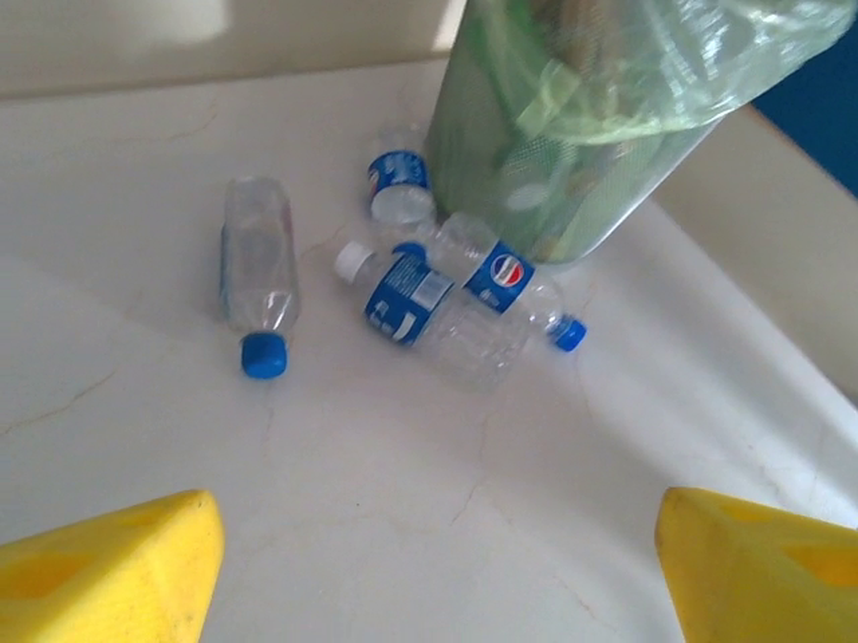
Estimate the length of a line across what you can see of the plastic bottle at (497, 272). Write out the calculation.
True span ≈ 15.7 cm
Edges: (440, 230), (583, 336)
Span in the image = √((583 − 440)² + (336 − 230)²) = 178 px
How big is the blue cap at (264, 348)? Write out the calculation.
True span ≈ 3.1 cm
Edges: (264, 332), (264, 378)
Span in the image = 378 − 332 = 46 px
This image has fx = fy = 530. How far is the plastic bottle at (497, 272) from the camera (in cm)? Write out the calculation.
Depth = focal length × true span ÷ span in the image = 530 × 15.7 ÷ 178 = 46.7 cm
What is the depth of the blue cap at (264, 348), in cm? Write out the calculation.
Depth = focal length × true span ÷ span in the image = 530 × 3.1 ÷ 46 = 35.7 cm
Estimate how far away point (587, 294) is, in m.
0.54
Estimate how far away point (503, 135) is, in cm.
41.2
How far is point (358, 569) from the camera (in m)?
0.33
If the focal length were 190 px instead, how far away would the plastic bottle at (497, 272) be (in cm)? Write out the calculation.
Depth = focal length × true span ÷ span in the image = 190 × 15.7 ÷ 178 = 16.8 cm
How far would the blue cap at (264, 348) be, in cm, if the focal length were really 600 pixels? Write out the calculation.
Depth = focal length × true span ÷ span in the image = 600 × 3.1 ÷ 46 = 40.4 cm
